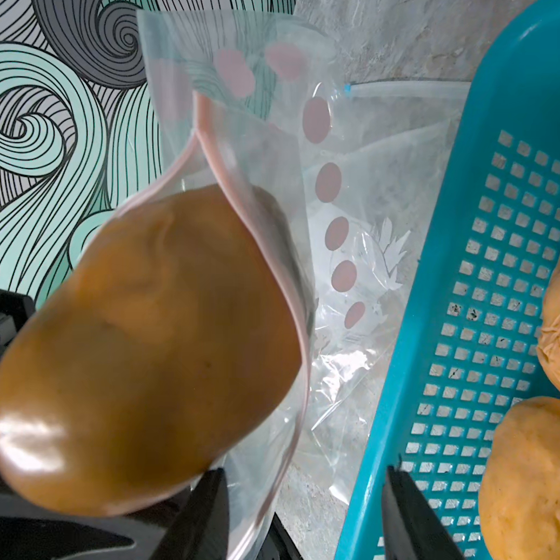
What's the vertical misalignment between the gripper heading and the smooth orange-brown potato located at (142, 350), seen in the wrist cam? up by 0.039 meters
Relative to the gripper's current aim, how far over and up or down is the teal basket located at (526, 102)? right by 0.112 meters, then up by 0.082 meters
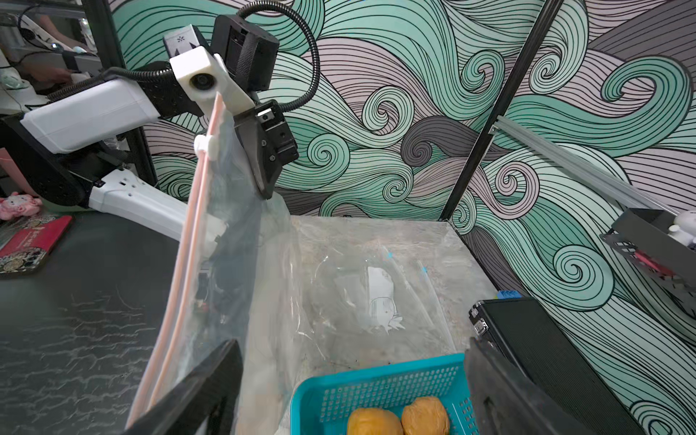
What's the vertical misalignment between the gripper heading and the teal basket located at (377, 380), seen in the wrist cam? down by 0.319 meters
